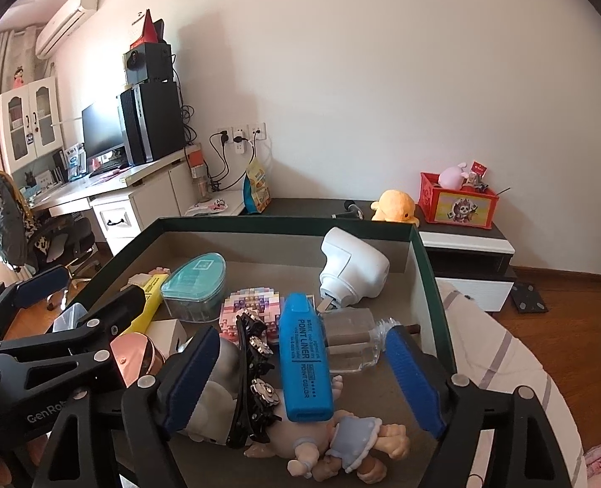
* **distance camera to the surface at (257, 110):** 1.079 meters
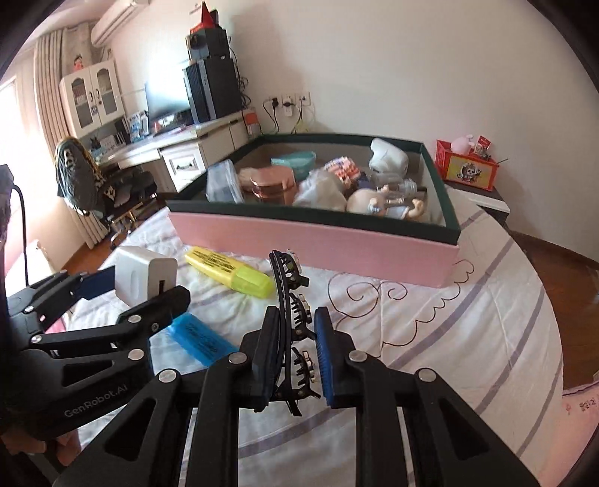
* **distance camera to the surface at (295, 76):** 1.002 meters
